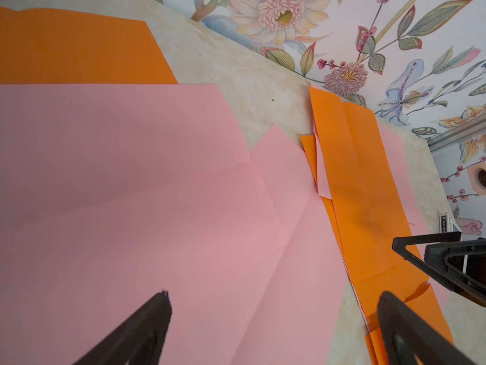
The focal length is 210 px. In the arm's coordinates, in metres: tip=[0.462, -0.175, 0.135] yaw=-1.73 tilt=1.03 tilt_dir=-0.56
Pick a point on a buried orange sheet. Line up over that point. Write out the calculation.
Buried orange sheet: at (60, 46)
Going straight down, the gripper lands at: (201, 300)
Gap right in the picture: about -0.153 m
Gap up in the picture: about 0.189 m
Picture right, in the arm's axes = (cos(yaw), sin(yaw)) = (cos(-1.73), sin(-1.73)) = (-0.159, -0.987)
Picture up, in the arm's axes = (-sin(yaw), cos(yaw)) = (0.987, -0.159)
Move = gap right * picture right + gap up * picture up = -0.153 * (-0.159, -0.987) + 0.189 * (0.987, -0.159) = (0.211, 0.121) m
Target = tip + move = (0.462, -0.175) + (0.211, 0.121) = (0.673, -0.054) m
Length of the move = sqrt(0.211^2 + 0.121^2) = 0.243 m
Lined up before the move (within 0.02 m)? 0.243 >= 0.02, so no
